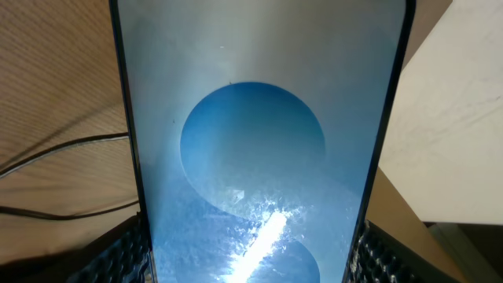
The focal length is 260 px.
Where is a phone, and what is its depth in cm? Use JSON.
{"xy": [259, 78], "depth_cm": 7.0}
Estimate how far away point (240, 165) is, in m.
0.078
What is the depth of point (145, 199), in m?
0.085
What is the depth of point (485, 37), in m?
0.347
